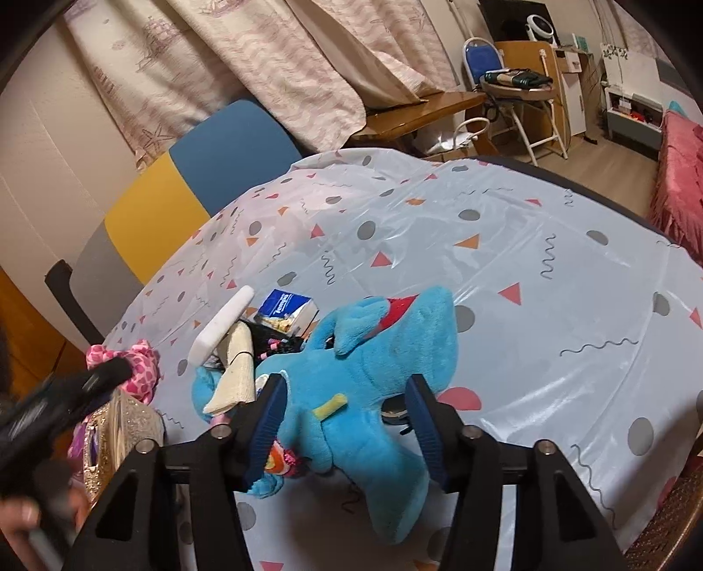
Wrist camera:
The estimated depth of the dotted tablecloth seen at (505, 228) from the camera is 274 mm.
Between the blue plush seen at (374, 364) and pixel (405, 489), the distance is 80 mm.
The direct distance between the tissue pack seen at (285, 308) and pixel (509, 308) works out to 240 mm.
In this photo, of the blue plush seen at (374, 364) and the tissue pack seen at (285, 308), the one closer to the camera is the blue plush.
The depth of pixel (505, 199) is 303 mm.
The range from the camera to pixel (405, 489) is 129 mm.
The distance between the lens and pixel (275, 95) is 680 mm.
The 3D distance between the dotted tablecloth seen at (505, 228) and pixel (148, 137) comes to 1202 mm.
